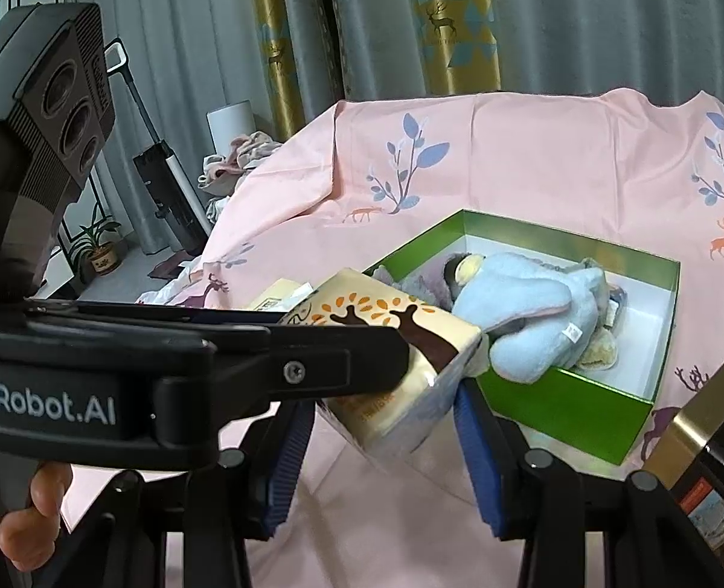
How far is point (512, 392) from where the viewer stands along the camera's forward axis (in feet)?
0.78

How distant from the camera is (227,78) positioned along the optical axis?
1.17 meters

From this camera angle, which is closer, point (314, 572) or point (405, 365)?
point (405, 365)

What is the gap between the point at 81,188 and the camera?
0.368ft

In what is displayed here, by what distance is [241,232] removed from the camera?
709mm

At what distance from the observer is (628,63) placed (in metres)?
0.62

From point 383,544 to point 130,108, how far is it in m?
2.08

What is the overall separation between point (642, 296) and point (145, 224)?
223.4cm

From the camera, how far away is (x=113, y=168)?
175.3cm

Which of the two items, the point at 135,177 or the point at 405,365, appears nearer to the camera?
the point at 405,365

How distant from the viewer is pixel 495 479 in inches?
2.65

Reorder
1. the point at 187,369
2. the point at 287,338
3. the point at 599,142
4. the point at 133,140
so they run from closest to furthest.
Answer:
the point at 187,369, the point at 287,338, the point at 599,142, the point at 133,140

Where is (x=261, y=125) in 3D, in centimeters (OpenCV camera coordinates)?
(-38.5, -62.5, 125.3)

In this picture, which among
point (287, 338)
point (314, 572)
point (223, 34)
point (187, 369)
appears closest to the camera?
point (187, 369)

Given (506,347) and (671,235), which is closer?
(506,347)

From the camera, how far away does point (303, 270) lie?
50.8 centimetres

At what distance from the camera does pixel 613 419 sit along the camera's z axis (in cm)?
17.8

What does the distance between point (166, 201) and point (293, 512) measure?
4.365 ft

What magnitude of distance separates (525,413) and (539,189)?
1.314 ft

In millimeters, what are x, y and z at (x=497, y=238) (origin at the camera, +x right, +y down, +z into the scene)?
(157, -65, 408)

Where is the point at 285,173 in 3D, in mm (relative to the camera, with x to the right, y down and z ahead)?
(-153, -238, 701)

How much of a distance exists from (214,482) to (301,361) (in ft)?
0.11

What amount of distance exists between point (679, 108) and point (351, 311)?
709mm
